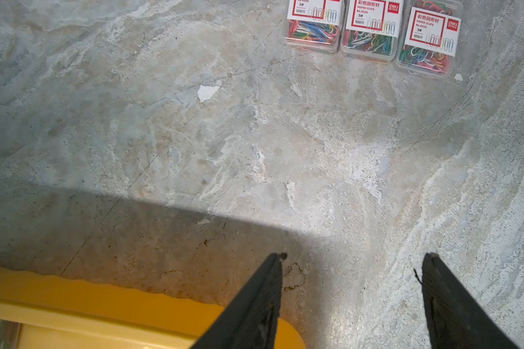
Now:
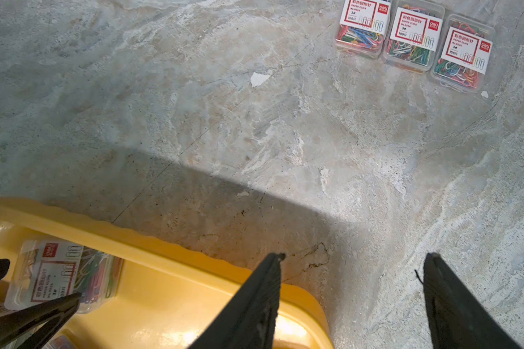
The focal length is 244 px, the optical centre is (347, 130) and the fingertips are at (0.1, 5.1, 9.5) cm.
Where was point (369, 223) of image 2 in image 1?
[344, 234]
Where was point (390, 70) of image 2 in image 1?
[352, 64]
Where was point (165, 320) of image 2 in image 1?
out of view
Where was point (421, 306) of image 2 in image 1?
[411, 313]
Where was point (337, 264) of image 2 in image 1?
[314, 283]
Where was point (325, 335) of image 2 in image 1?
out of view
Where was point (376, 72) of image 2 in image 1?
[337, 68]
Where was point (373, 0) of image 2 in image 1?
out of view
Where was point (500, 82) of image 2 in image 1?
[474, 61]
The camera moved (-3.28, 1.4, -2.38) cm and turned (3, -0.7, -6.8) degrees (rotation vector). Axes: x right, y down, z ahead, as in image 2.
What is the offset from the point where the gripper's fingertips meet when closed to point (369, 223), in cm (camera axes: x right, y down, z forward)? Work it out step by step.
Same point in image 1: (344, 234)
Lens distortion: small
With the camera's turn undone = (344, 234) rotated by (-3, 0.7, 6.8) degrees = (334, 248)
Parallax in x = 334 − 369 = -35 px
Pixels from centre = 334 − 347 = -13 px
Depth = (focal length × move right − pixels from centre × move ahead) / parallax = (244 × (-3.28) − (-13) × (-2.38)) / (-35) = (-800.32 − 30.94) / (-35) = -831.26 / (-35) = 23.8 cm
Right of the camera ≈ 2.1 cm
Down from the camera ≈ 8.4 cm
Offset = (right, down, depth) − fingertips = (2.1, 8.4, 23.8) − (0.1, 5.1, 9.5) = (2.0, 3.3, 14.3) cm
Would closing now pinch that exact spot? no
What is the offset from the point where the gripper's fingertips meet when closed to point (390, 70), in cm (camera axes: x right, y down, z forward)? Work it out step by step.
Same point in image 1: (352, 64)
Lens distortion: small
With the camera's turn undone = (352, 64) rotated by (-3, 0.7, 6.8) degrees = (362, 79)
Parallax in x = 362 − 390 = -28 px
Pixels from centre = 362 − 347 = 15 px
Depth = (focal length × move right − pixels from centre × move ahead) / parallax = (244 × (-3.28) − 15 × (-2.38)) / (-28) = (-800.32 − (-35.7)) / (-28) = -764.62 / (-28) = 27.3 cm
Right of the camera ≈ 4.8 cm
Down from the camera ≈ -6.2 cm
Offset = (right, down, depth) − fingertips = (4.8, -6.2, 27.3) − (0.1, 5.1, 9.5) = (4.7, -11.3, 17.8) cm
Would closing now pinch that exact spot? no
